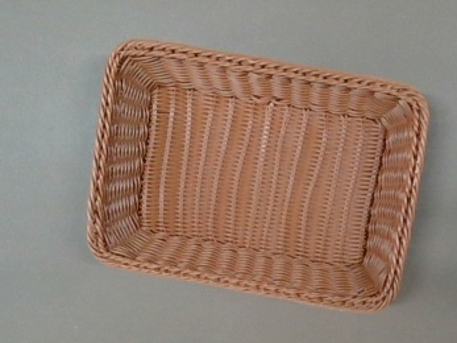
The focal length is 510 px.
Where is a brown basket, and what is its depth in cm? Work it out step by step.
Location: (260, 176)
Endpoints: (96, 147), (414, 203)
Span in the image = √((414 − 96)² + (203 − 147)²) = 323 px
Physical span ≈ 34.5 cm
Distance = focal length × physical span ÷ span in the image = 510 × 34.5 ÷ 323 = 54.5 cm
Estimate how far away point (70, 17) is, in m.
0.59
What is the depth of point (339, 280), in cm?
58.6
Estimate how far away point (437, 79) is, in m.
0.58
